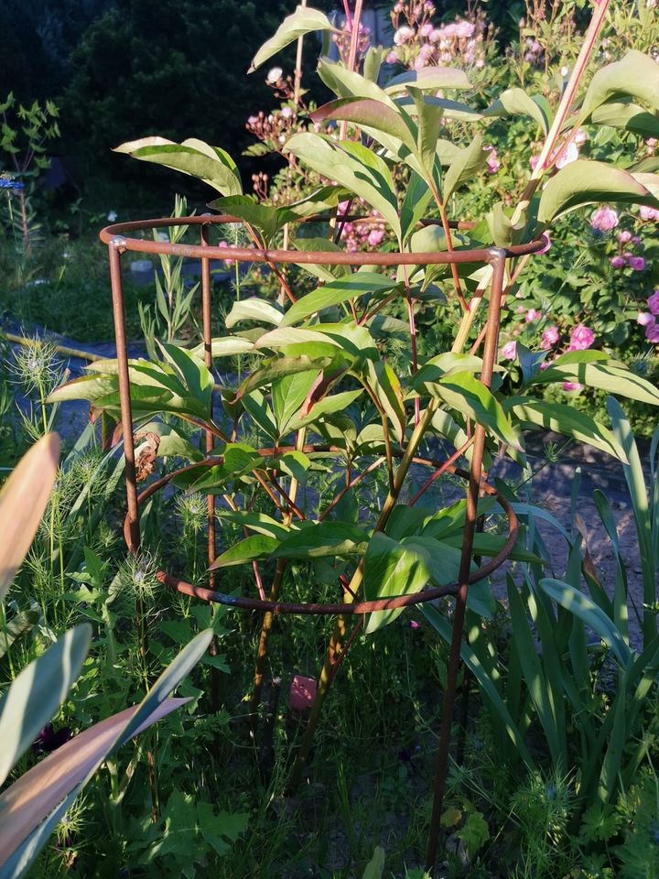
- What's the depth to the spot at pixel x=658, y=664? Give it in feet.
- 4.6 ft
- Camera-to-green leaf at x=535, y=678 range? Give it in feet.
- 4.7 ft
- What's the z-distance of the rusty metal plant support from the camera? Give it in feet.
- 4.2 ft
